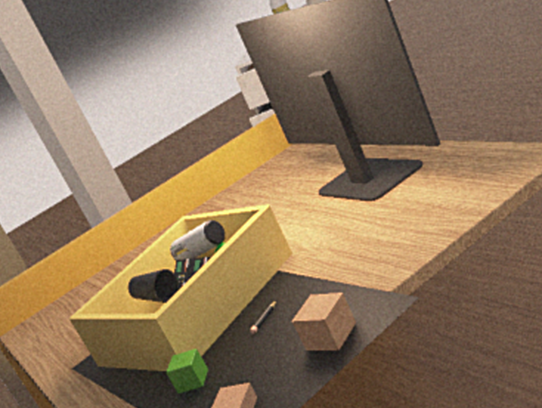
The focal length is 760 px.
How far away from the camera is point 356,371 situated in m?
2.190

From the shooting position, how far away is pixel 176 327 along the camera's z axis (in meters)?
1.319

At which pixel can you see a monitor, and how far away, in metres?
(343, 87), 1.651 metres

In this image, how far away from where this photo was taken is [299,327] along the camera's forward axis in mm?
1209

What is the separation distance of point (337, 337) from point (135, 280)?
46.4 cm

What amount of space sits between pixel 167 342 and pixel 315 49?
725mm

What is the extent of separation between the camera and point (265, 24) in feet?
5.739

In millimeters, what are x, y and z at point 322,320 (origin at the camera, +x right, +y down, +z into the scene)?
(80, 180, 1175)

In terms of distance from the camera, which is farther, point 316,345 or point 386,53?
point 386,53

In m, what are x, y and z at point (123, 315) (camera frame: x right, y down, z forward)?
(-0.268, 0.203, 1.355)

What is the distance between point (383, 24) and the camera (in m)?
1.449

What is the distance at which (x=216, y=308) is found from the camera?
4.590 feet

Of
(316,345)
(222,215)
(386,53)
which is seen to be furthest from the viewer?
(222,215)

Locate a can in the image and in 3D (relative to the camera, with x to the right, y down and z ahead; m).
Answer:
(198, 241), at (-0.145, 0.076, 1.509)

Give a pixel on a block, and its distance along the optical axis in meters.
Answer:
(324, 321), 1.176 meters

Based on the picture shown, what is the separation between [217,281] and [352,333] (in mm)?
304

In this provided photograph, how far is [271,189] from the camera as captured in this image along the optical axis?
1998 millimetres

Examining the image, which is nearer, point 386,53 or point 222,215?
point 386,53

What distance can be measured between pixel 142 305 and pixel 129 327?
0.759ft

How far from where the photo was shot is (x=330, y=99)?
1.664 metres
